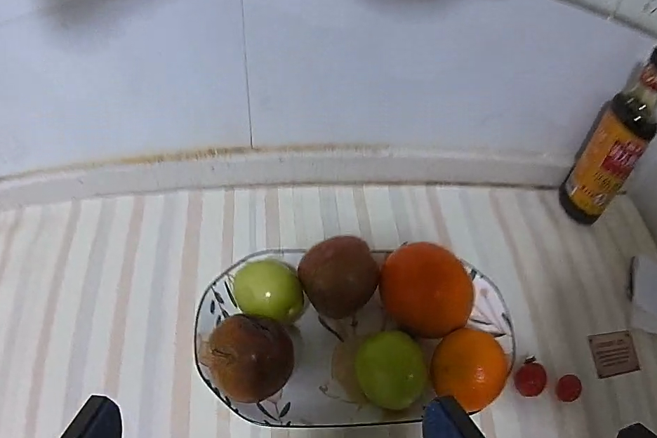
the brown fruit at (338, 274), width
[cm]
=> roughly 5.9 cm
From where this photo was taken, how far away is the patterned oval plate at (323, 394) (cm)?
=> 33.5 cm.
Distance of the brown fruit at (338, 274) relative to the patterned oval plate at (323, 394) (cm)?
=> 9.7 cm or so.
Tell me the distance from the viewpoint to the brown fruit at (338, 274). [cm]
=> Roughly 32.5 cm.
